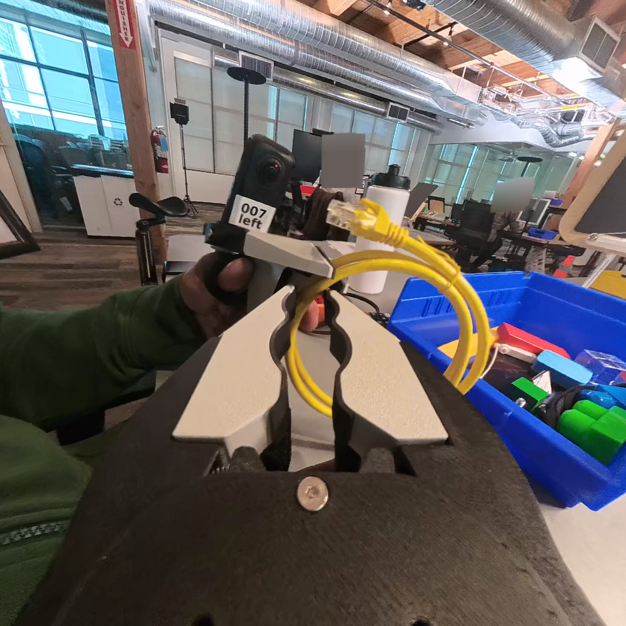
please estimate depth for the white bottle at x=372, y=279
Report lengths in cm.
Around 49.6 centimetres

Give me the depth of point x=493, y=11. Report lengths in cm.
Around 240.6 centimetres

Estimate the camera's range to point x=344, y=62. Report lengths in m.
Around 4.451 metres

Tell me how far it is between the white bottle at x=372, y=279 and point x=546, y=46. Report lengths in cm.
Around 434.9 centimetres

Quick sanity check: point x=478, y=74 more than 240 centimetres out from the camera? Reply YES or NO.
YES

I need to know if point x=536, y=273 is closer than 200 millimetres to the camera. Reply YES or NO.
NO

